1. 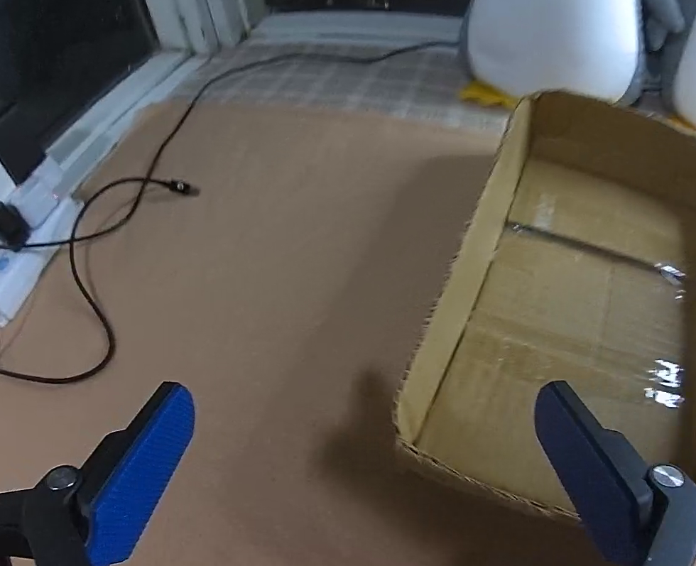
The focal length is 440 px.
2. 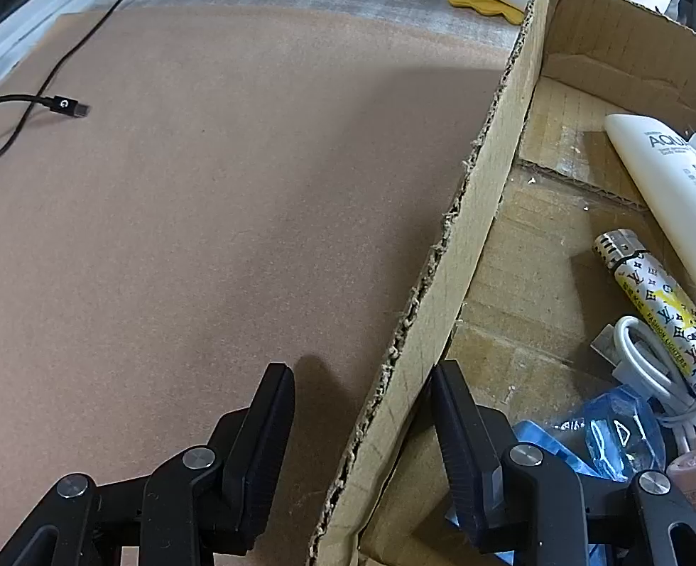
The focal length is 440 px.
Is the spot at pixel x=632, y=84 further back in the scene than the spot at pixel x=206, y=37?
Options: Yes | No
No
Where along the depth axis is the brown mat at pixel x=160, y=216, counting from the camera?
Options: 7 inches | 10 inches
7 inches
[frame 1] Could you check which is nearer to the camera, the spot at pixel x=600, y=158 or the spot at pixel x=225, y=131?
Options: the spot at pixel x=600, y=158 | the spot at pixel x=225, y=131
the spot at pixel x=600, y=158
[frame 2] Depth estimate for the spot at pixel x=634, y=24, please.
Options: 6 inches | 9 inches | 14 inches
6 inches
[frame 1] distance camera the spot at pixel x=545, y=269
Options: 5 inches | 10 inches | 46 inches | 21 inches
10 inches
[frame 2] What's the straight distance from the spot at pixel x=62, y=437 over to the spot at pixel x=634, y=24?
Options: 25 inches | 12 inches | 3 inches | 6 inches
12 inches
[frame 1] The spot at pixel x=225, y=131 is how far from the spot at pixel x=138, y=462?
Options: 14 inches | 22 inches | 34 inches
14 inches
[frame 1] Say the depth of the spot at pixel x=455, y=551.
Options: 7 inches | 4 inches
7 inches
